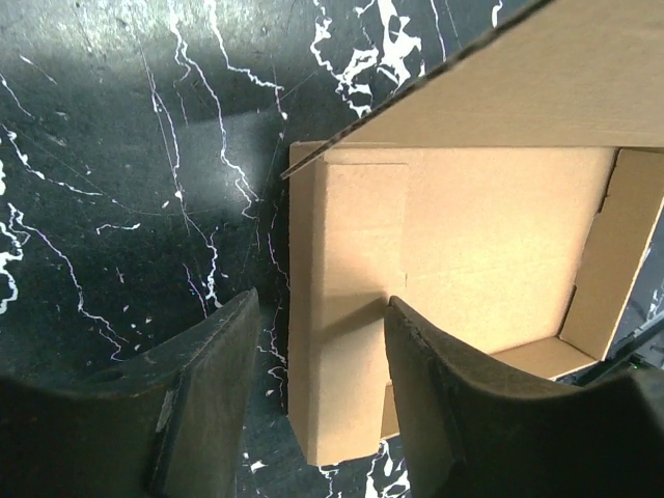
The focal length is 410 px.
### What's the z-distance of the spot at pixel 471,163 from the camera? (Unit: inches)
7.1 inches.

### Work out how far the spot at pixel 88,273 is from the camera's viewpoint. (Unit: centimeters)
13.3 centimeters.

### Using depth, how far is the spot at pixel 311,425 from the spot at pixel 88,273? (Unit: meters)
0.097 meters.

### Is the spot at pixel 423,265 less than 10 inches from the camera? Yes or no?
Yes.

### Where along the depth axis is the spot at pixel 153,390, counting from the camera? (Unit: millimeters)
64 millimeters.

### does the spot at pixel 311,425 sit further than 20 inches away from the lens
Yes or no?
No.

